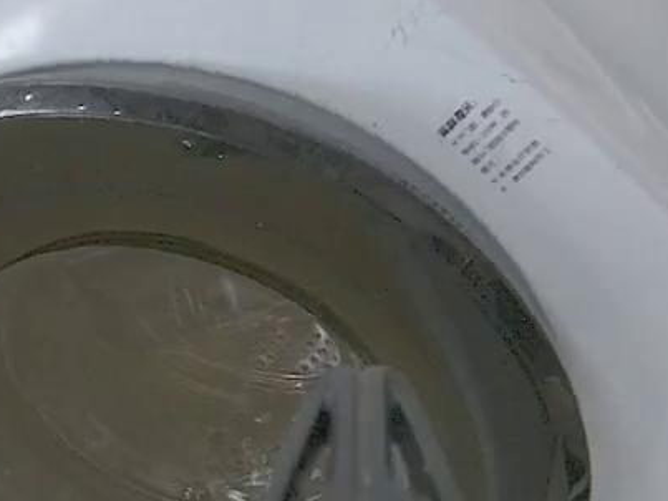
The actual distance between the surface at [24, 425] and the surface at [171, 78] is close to 28.3 cm.
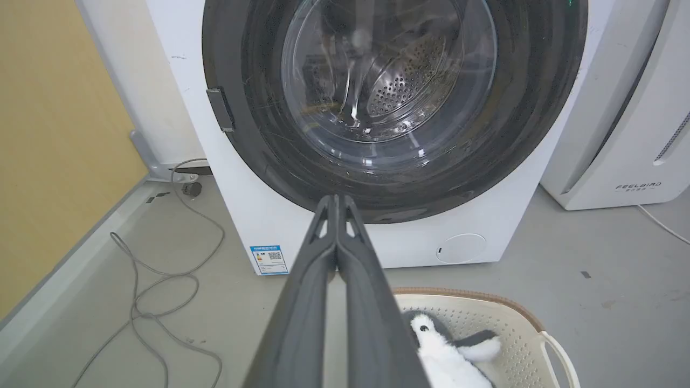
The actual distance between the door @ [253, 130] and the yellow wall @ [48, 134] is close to 71.5 cm.
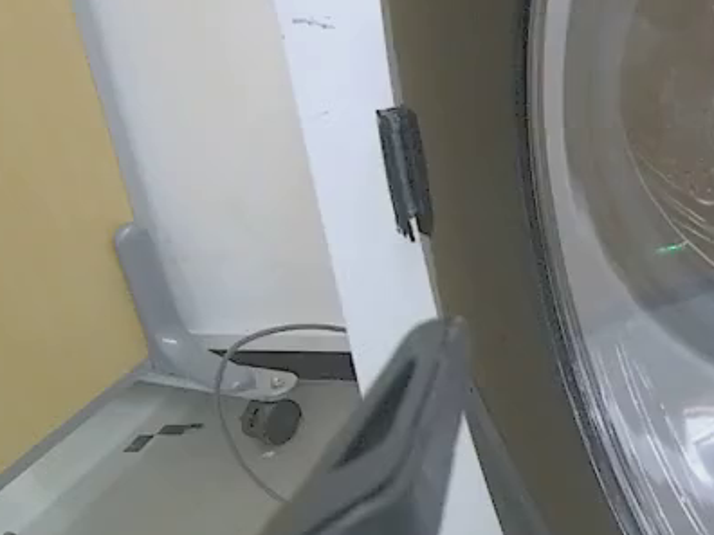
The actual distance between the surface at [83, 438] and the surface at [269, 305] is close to 25.7 cm.
